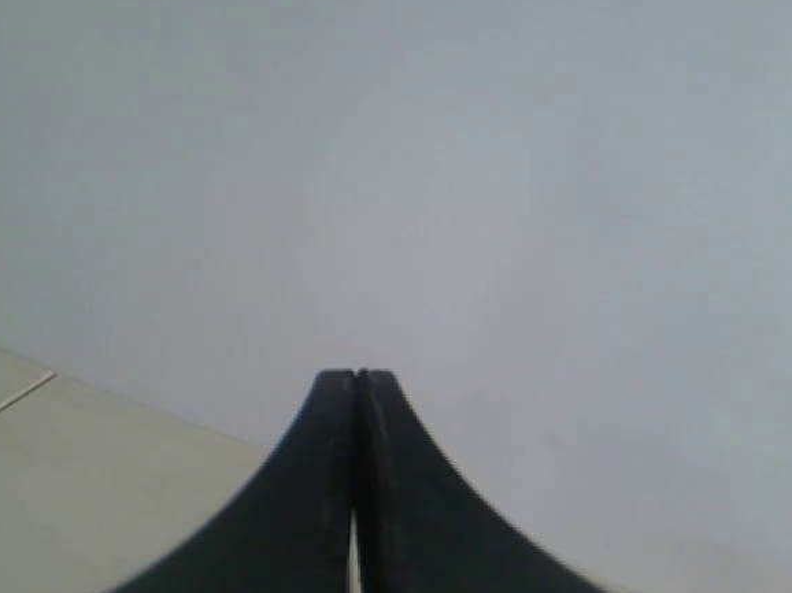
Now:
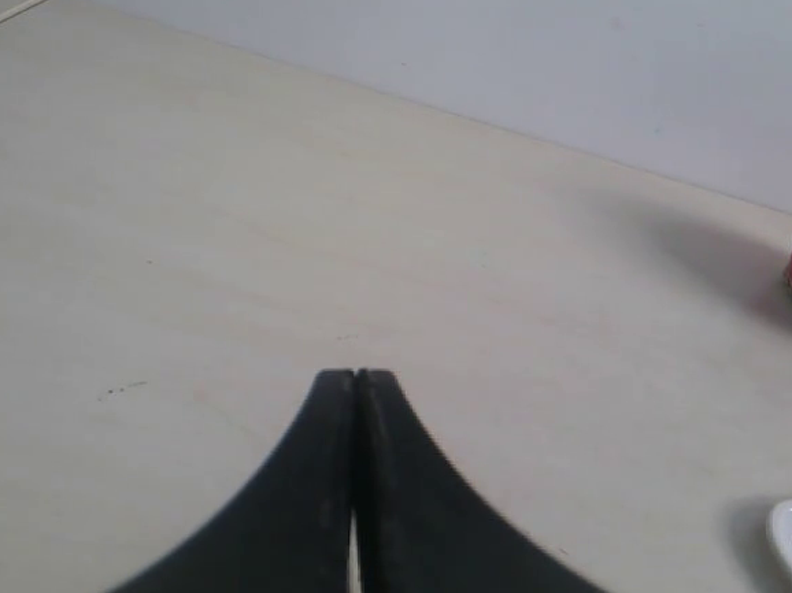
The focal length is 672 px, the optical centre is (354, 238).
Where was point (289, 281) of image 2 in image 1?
out of view
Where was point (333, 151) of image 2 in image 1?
hidden
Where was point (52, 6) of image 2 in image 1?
[44, 391]
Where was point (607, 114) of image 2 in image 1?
[548, 521]
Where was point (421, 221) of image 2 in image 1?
out of view
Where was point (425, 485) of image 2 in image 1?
on the gripper
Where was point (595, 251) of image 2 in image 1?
out of view
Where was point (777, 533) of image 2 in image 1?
out of view
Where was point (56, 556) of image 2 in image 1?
out of view
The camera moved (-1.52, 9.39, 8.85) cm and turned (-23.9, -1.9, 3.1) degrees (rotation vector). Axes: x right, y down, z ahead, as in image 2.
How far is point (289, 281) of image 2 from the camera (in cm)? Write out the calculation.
Match in image 1: out of view, so can't triangulate
Depth by eye ≈ 41.0 cm
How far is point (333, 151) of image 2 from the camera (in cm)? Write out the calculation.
Match in image 1: hidden, so can't triangulate
Depth by eye ≈ 55.5 cm
